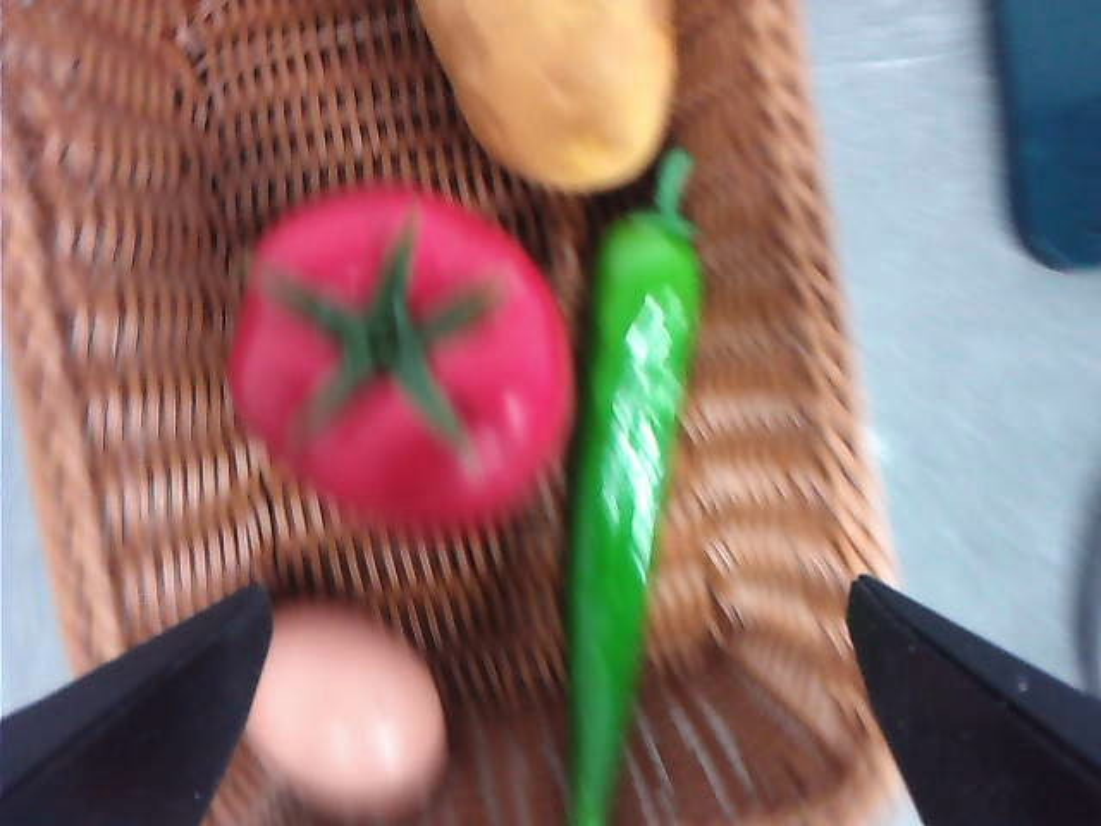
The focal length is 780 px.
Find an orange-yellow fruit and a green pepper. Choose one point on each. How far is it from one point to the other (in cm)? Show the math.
Orange-yellow fruit: at (554, 83), depth ~ 18.9 cm
Green pepper: at (627, 448), depth ~ 21.2 cm
Difference in the image plane ~ 9.1 cm
Depth difference = 21.2 - 18.9 = 2.3 cm
Distance = sqrt(difference in the image plane**2 + depth difference**2) = sqrt(9.1**2 + 2.3**2) = 9.4 cm
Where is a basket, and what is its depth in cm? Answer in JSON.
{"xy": [756, 429], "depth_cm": 21.3}
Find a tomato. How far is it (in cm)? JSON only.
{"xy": [399, 358], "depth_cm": 16.9}
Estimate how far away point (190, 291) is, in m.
0.220
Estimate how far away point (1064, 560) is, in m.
0.260
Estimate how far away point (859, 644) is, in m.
0.119
